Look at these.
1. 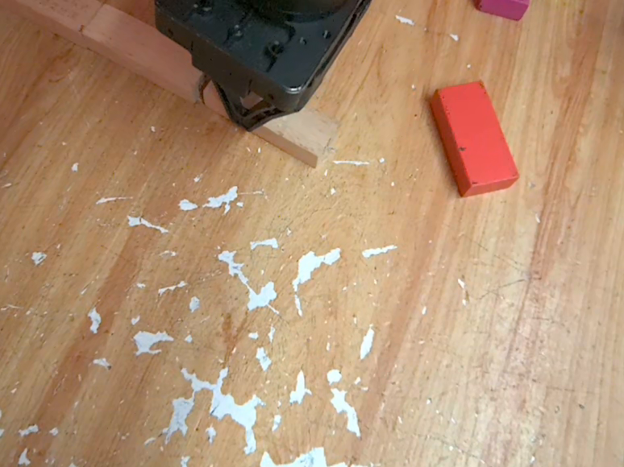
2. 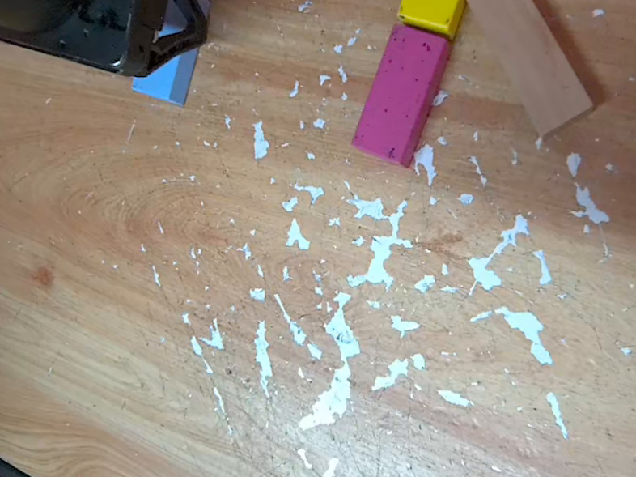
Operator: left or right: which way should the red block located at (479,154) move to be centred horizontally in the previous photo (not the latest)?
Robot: left
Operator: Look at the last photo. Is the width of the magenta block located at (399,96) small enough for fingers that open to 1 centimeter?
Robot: no
